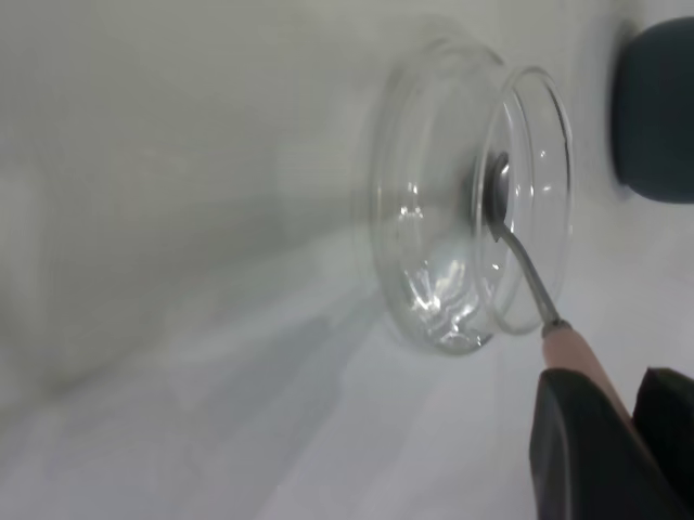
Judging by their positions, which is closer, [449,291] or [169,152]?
[169,152]

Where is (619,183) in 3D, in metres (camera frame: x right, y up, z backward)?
(0.141, 0.045, -0.356)

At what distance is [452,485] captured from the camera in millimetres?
219

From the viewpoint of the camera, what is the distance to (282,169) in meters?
0.142

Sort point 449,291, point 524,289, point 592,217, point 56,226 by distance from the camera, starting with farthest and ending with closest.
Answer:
point 592,217 > point 524,289 > point 449,291 > point 56,226

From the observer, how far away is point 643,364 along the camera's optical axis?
439mm

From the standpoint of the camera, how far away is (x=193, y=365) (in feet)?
0.410

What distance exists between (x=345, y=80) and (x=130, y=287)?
0.075 meters

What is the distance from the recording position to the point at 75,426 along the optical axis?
0.106 meters

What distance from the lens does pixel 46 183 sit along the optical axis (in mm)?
99

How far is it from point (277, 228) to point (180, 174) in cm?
2.8

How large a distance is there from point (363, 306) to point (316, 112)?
51 millimetres

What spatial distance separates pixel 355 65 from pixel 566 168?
0.517ft

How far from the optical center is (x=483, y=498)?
24.0 centimetres

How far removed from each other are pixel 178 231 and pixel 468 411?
139mm

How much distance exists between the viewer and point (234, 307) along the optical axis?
0.436 feet

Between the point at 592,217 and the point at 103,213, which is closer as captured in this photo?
the point at 103,213

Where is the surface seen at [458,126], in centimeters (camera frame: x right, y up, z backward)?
(3.2, 4.4, -20.4)

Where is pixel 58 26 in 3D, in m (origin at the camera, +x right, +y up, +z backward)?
(-0.044, 0.036, -0.100)

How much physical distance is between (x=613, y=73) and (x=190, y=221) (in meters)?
0.278

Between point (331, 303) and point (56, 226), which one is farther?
point (331, 303)

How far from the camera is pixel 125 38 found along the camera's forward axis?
0.109 metres

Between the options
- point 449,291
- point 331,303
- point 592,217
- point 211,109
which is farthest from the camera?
point 592,217
